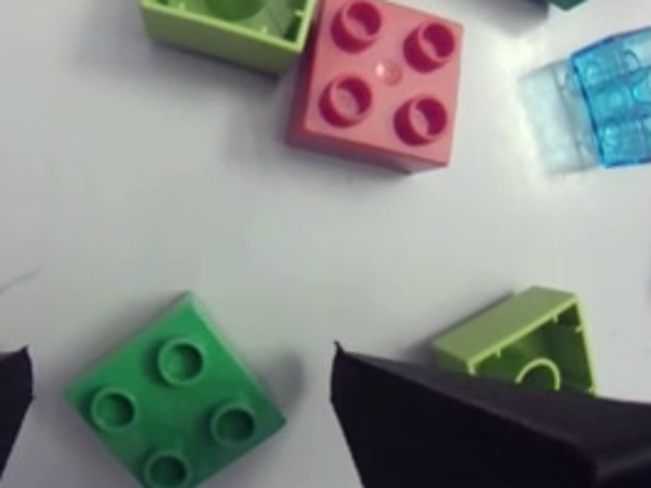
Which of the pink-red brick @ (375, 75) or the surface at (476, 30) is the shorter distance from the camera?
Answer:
pink-red brick @ (375, 75)
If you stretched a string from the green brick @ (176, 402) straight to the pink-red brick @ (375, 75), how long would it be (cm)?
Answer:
7.6
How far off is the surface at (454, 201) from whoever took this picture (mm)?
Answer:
133
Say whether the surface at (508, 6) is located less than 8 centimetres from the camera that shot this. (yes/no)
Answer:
no
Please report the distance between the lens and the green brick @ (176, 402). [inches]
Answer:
4.2
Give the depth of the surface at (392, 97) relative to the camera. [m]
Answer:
0.109
